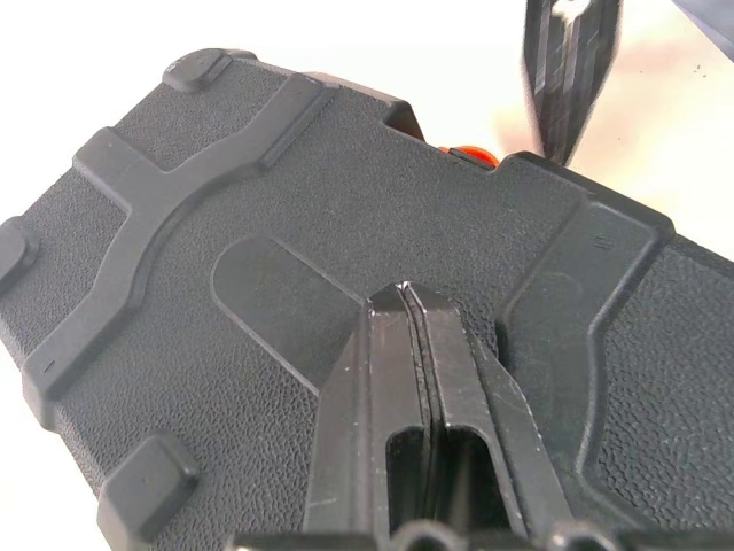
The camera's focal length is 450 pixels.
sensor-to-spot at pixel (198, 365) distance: 12.5 centimeters
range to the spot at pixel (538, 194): 11.8 centimeters
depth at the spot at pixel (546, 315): 10.4 centimeters
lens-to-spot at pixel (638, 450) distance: 9.0 centimeters
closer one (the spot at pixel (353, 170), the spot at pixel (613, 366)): The spot at pixel (613, 366)
